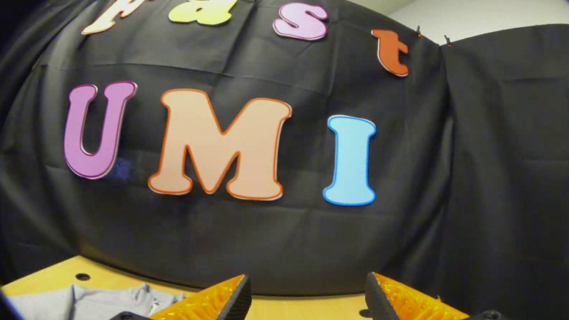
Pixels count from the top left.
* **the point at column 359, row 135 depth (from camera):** 715 mm.
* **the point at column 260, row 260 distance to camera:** 584 mm.
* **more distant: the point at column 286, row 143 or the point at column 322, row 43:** The point at column 322, row 43.
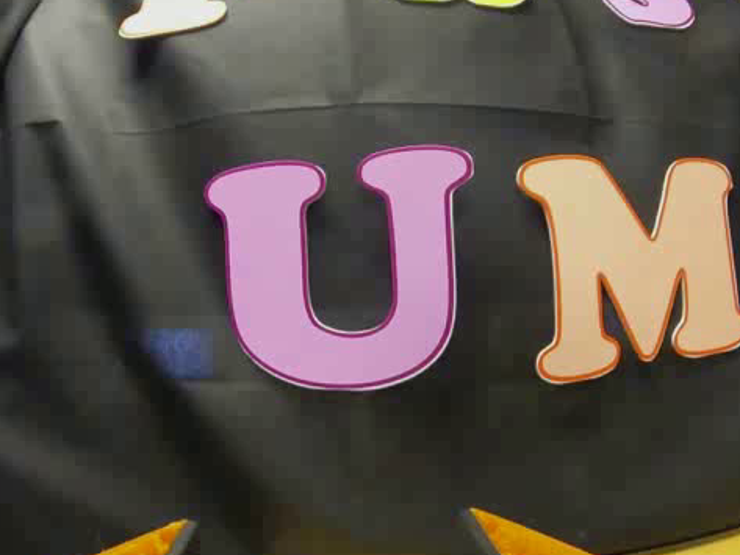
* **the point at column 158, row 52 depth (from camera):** 617 mm.
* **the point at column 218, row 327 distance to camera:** 574 mm.
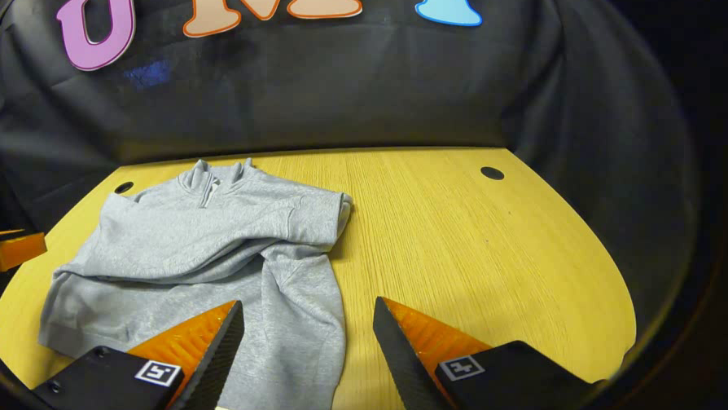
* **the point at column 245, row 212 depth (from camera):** 359 mm.
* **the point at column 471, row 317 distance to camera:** 257 mm.
